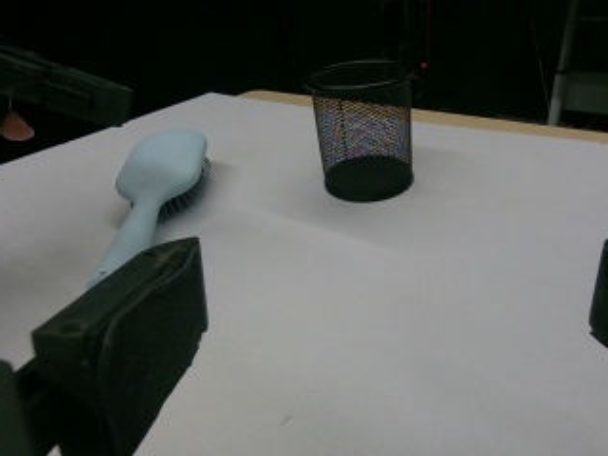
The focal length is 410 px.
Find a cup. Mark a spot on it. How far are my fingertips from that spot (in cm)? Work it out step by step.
Where the fingertips would meet: at (393, 251), depth: about 11.2 cm
Cup: at (360, 90), depth: about 30.1 cm
Ahead = object depth - fingertip depth = 30.1 - 11.2 = 18.9 cm
Right of the fingertips: about -0.9 cm
Down from the fingertips: about -10.6 cm
Total distance = sqrt(ahead^2 + right^2 + down^2) = sqrt(18.9^2 + (-0.9)^2 + (-10.6)^2) = 21.7 cm
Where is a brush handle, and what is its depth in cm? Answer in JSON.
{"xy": [133, 240], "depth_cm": 29.4}
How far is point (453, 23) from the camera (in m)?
1.883
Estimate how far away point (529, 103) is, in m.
1.919
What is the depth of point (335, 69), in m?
0.368
